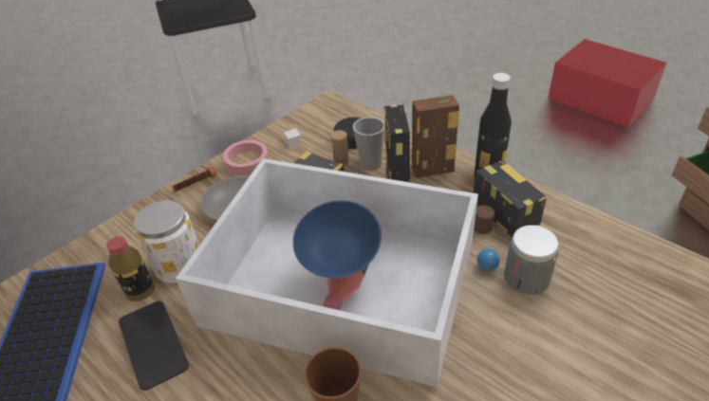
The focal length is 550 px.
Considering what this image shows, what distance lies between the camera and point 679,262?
0.936 metres

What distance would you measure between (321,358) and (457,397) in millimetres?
206

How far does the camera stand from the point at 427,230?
39.48 inches

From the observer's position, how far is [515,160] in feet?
7.999

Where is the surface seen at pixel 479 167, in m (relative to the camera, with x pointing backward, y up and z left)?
(-1.101, 0.067, -0.253)

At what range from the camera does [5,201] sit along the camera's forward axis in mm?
2441

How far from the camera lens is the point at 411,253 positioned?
987 mm

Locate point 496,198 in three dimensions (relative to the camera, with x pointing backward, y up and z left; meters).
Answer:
(-1.003, 0.003, -0.262)

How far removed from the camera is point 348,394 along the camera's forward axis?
0.701m

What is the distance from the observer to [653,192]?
2227 millimetres

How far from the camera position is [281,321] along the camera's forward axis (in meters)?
0.810

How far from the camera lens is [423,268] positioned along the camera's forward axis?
3.145ft

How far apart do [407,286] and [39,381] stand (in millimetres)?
582

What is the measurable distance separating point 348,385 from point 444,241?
0.339 meters

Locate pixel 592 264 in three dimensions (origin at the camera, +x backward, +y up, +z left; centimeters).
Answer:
(-94.6, -11.1, -41.7)

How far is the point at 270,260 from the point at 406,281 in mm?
249

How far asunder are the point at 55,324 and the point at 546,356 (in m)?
0.781

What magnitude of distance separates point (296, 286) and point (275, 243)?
0.383ft
